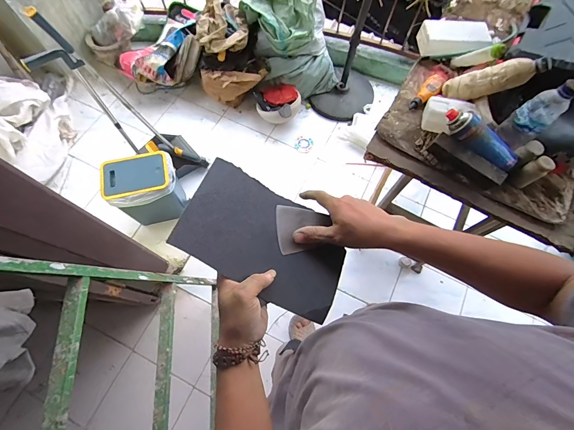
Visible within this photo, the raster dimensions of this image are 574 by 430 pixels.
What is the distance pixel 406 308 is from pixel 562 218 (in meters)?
0.669

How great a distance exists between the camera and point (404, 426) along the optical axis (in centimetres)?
20.9

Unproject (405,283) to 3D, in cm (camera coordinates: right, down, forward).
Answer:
(50.4, 29.2, 129.8)

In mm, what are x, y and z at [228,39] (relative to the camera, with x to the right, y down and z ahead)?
(-278, -828, 1411)

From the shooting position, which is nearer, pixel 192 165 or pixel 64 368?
pixel 64 368

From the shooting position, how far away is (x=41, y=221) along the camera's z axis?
1.980 ft

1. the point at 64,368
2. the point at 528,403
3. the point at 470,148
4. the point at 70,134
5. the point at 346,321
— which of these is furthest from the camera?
the point at 70,134

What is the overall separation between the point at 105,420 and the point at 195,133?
1.344 meters

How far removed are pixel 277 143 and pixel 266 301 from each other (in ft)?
4.401

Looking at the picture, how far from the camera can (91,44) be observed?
1.682 metres

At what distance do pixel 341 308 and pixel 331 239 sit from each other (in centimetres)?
100.8

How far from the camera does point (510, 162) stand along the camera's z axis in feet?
2.415

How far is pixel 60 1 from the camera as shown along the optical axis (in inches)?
60.77

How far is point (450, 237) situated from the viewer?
1.274 ft

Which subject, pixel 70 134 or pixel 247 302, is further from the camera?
pixel 70 134

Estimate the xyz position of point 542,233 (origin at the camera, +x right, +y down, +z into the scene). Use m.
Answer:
(0.626, 0.044, 0.749)

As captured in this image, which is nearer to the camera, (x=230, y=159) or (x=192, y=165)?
(x=192, y=165)

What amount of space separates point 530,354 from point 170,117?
1769 mm

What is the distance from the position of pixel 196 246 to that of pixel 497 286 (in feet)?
1.212

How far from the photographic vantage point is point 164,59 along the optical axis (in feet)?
5.052

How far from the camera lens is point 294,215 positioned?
43.5 centimetres

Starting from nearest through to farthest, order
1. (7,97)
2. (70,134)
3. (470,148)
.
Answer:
(470,148) → (7,97) → (70,134)

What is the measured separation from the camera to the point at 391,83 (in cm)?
179.1
